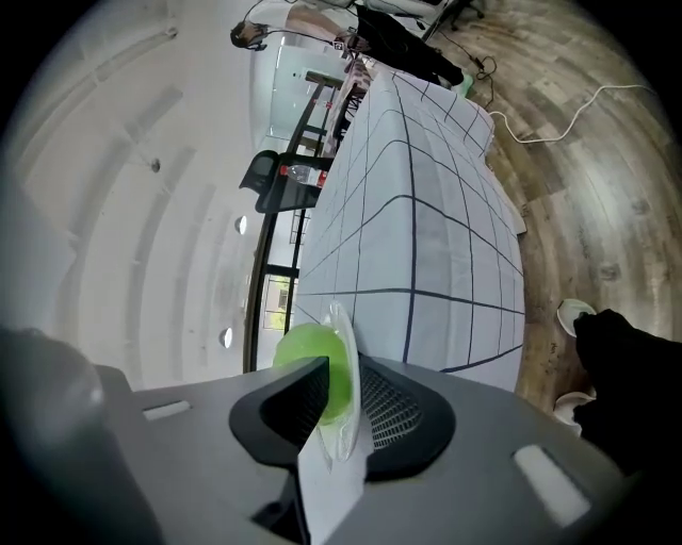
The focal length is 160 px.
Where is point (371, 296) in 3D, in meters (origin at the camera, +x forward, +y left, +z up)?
(0.122, -0.023, -0.016)

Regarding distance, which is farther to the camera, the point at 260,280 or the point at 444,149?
the point at 260,280

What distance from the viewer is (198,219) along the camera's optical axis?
301.9 centimetres

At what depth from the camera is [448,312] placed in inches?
3.74

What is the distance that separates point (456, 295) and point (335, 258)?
168 mm

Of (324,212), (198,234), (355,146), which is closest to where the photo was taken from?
(355,146)

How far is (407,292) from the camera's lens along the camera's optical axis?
0.091m

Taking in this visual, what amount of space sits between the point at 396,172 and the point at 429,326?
0.112 m

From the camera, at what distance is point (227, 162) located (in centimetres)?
272.3

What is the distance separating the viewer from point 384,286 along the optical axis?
0.354ft

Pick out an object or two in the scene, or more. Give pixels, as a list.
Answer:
- vegetable (310, 352)

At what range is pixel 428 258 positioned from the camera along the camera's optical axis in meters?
0.096

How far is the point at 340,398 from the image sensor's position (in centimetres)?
10.1

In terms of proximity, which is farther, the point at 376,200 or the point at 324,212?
the point at 324,212

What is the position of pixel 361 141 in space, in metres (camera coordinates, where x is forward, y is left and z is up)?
(0.194, -0.029, 0.197)

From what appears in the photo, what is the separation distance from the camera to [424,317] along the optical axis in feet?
0.291

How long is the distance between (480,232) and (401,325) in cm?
13.0

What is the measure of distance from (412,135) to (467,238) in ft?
0.367
